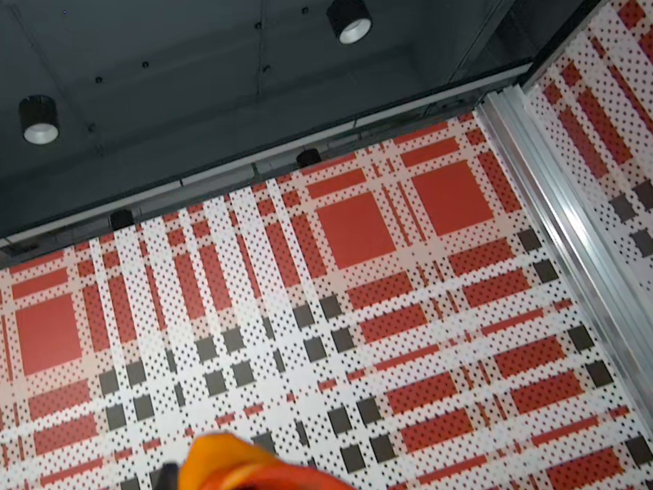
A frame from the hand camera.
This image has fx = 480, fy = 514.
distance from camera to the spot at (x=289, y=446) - 49.5 centimetres
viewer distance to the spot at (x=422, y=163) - 59.8 centimetres
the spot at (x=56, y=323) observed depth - 47.8 centimetres
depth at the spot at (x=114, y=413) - 47.0 centimetres
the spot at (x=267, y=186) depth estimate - 56.0 centimetres
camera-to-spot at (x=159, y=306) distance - 50.3 centimetres
